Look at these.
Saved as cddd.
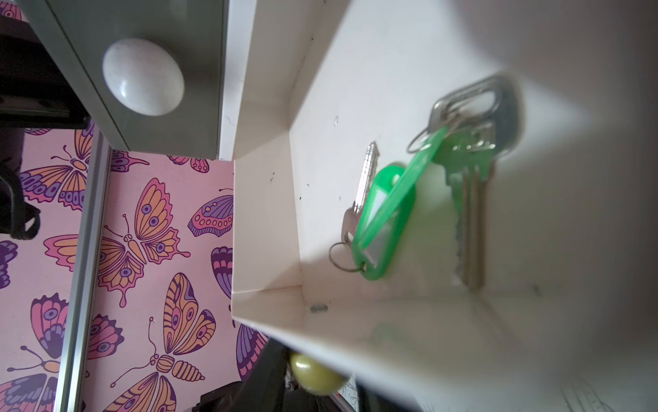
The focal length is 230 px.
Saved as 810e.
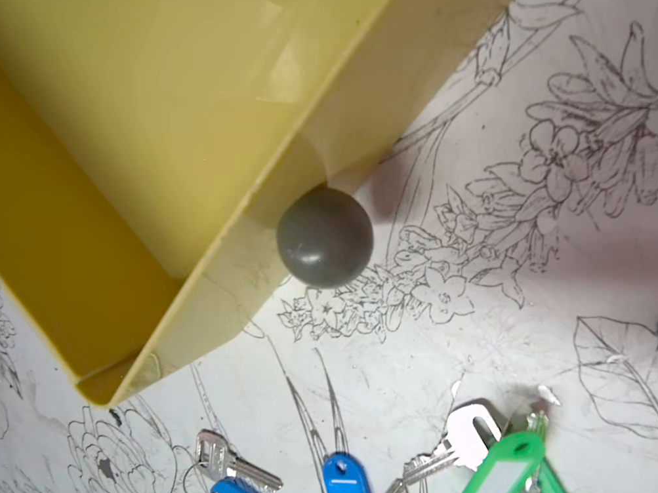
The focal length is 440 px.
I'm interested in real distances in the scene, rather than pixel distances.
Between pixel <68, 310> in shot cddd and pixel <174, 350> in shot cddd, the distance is 8.4 inches.
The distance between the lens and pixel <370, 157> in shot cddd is 4.4 inches.
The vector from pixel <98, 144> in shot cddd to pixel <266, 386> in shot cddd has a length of 27.2 inches.
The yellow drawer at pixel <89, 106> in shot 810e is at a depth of 9.0 inches.
